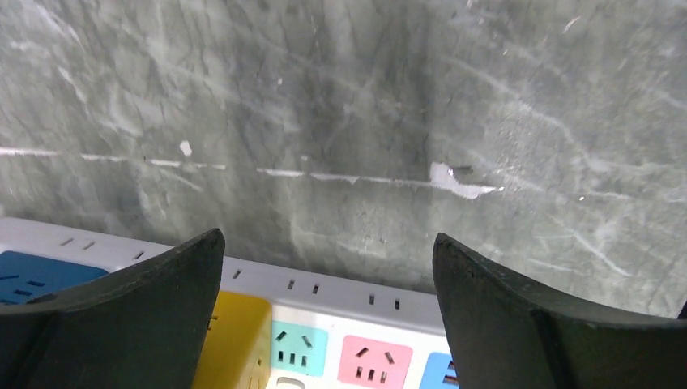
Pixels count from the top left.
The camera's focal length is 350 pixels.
side shift to align with the blue power strip at [34, 275] (mm; positive means right): -149
range to the white power strip at [344, 307] from gripper tips (mm): 44
estimated depth of the blue power strip at [34, 275] (mm): 174
